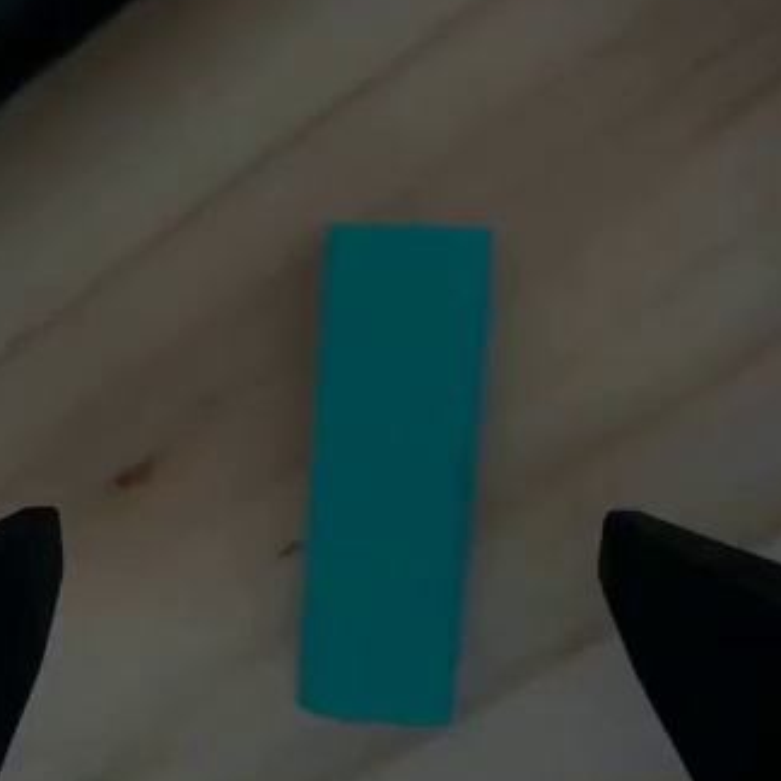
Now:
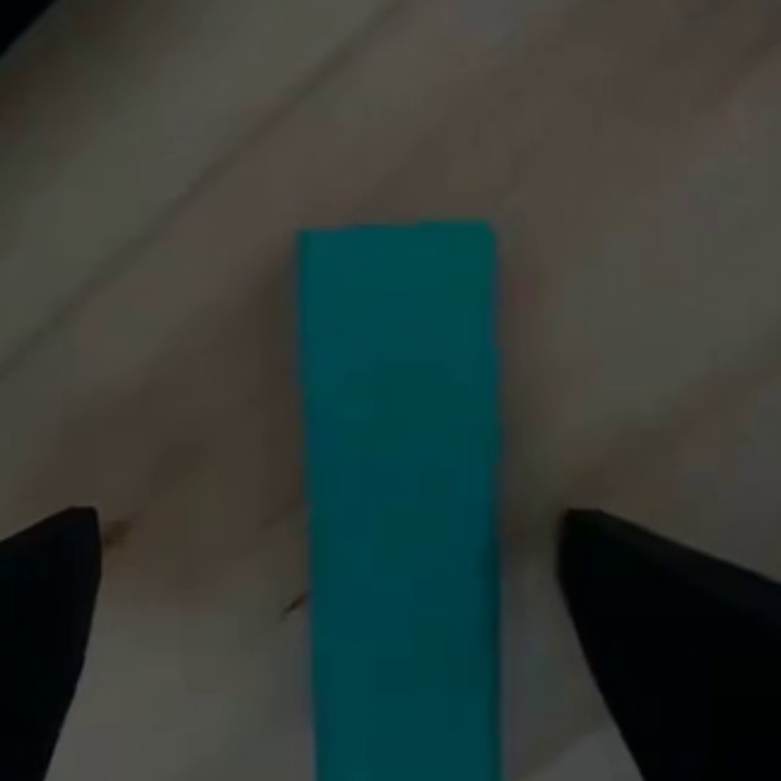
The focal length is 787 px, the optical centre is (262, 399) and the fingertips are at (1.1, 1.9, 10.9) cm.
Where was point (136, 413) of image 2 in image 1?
[167, 369]
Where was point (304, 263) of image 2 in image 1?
[332, 254]
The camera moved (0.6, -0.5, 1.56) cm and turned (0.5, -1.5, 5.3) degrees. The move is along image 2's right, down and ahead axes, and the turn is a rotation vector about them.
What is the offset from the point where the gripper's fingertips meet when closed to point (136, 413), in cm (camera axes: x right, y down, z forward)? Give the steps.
In image 1: (167, 369)
Lens distortion: small
With the camera's turn undone = (167, 369) rotated by (-0.5, 1.5, -5.3) degrees = (186, 384)
Disparity in x = 186 - 136 = 50 px
Pixels from centre = 186 - 262 = -76 px
Depth = (focal length × move right - pixels from centre × move ahead) / disparity = (787 × 0.6 - (-76) × 1.56) / 50 = (472.2 - (-118.56)) / 50 = 590.76 / 50 = 11.8 cm
Right of the camera = (x - centre x) × depth / focal length = (136 - 262) × 11.8 / 787 = -1.9 cm
Down from the camera = (y - centre y) × depth / focal length = (413 - 399) × 11.8 / 787 = 0.2 cm
Offset = (right, down, depth) - fingertips = (-1.9, 0.2, 11.8) - (1.1, 1.9, 10.9) = (-3.0, -1.7, 0.9) cm
Between the fingers? maybe
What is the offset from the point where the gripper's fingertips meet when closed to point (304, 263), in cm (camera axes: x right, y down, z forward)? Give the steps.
In image 1: (332, 254)
Lens distortion: small
With the camera's turn undone = (332, 254) rotated by (-0.5, 1.5, -5.3) degrees = (339, 254)
Disparity in x = 339 - 304 = 35 px
Pixels from centre = 339 - 262 = 77 px
Depth = (focal length × move right - pixels from centre × move ahead) / disparity = (787 × 0.6 - 77 × 1.56) / 35 = (472.2 - 120.12) / 35 = 352.08 / 35 = 10.1 cm
Right of the camera = (x - centre x) × depth / focal length = (304 - 262) × 10.1 / 787 = 0.5 cm
Down from the camera = (y - centre y) × depth / focal length = (263 - 399) × 10.1 / 787 = -1.7 cm
Offset = (right, down, depth) - fingertips = (0.5, -1.7, 10.1) - (1.1, 1.9, 10.9) = (-0.6, -3.6, -0.8) cm
Between the fingers? no
